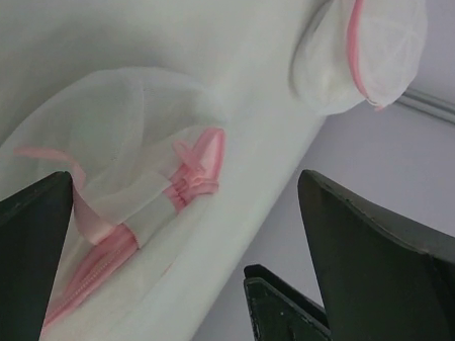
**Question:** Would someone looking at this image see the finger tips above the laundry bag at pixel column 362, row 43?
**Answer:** no

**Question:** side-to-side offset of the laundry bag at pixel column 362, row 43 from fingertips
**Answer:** right by 192 mm

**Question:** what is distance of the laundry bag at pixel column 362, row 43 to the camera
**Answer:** 421 mm

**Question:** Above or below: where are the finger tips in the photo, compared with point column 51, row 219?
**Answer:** above

